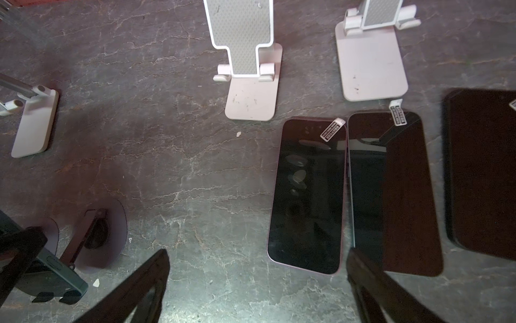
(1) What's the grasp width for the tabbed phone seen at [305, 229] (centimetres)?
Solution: 7.0 cm
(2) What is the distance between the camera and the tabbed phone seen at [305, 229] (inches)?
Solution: 7.2 in
